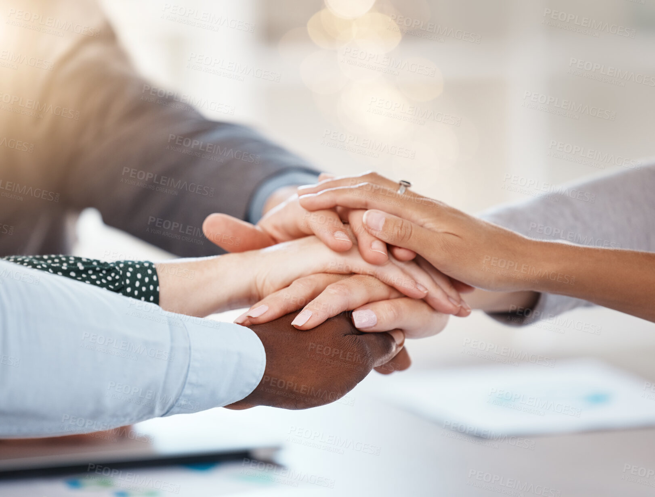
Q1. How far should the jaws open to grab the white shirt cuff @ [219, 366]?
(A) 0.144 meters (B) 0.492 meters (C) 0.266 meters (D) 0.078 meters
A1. D

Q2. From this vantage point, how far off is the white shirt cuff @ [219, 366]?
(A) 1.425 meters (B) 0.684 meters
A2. B

